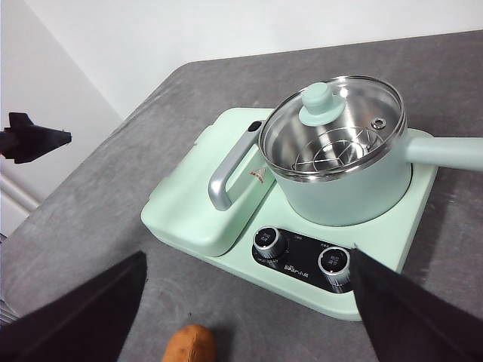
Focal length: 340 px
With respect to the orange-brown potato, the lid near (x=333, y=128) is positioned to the right in the frame.
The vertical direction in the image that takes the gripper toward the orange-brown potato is down.
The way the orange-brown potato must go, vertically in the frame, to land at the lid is up.
